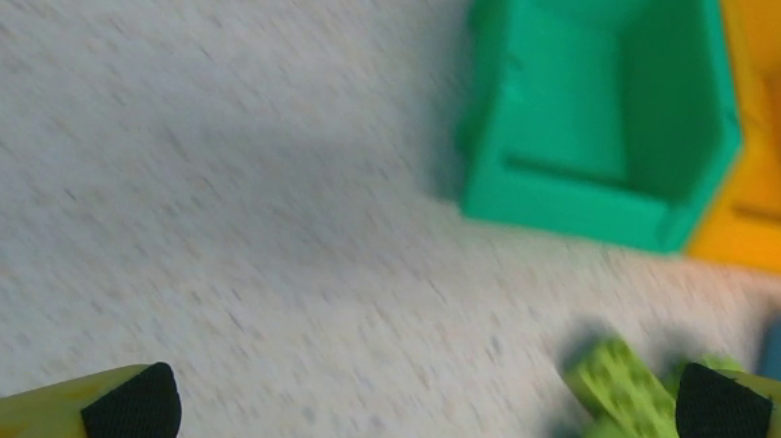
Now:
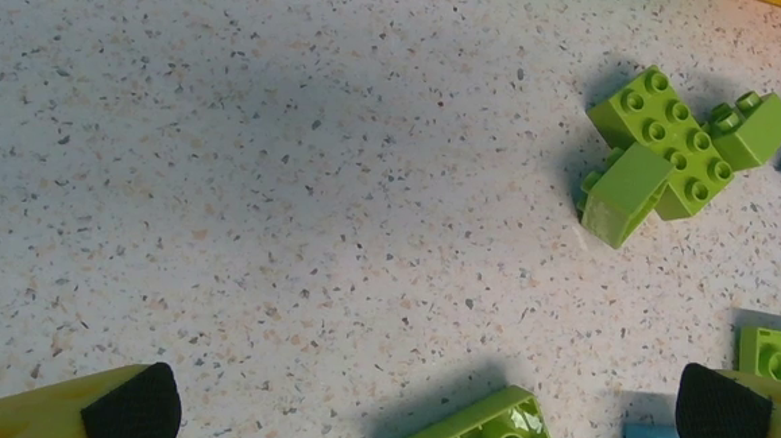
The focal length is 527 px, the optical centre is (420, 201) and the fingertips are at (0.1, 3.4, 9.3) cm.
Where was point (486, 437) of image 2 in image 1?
out of view
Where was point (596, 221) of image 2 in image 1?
out of view
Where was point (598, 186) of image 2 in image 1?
out of view
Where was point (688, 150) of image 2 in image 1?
[657, 417]
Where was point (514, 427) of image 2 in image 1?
out of view
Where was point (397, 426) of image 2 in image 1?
out of view
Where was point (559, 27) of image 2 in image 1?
[529, 295]
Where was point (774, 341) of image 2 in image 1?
out of view
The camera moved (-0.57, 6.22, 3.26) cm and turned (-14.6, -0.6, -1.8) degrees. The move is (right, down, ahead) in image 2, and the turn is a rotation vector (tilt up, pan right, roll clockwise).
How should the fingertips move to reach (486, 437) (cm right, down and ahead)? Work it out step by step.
In image 1: out of view, so can't triangulate
Depth by eye: about 19.6 cm
Right of the camera = (x - centre x) * depth / focal length = (486 - 420) * 19.6 / 527 = 2.5 cm
Down from the camera = (y - centre y) * depth / focal length = (437 - 201) * 19.6 / 527 = 8.8 cm
Offset = (right, down, depth) - fingertips = (2.5, 8.8, 19.6) - (0.1, 3.4, 9.3) = (2.4, 5.4, 10.3) cm
Would closing now pinch that exact spot? no
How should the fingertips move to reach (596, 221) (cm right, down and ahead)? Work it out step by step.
In image 1: out of view, so can't triangulate
Depth by eye: about 22.2 cm
Right of the camera = (x - centre x) * depth / focal length = (596 - 420) * 22.2 / 527 = 7.4 cm
Down from the camera = (y - centre y) * depth / focal length = (221 - 201) * 22.2 / 527 = 0.8 cm
Offset = (right, down, depth) - fingertips = (7.4, 0.8, 22.2) - (0.1, 3.4, 9.3) = (7.3, -2.6, 12.9) cm
Would closing now pinch that exact spot? no
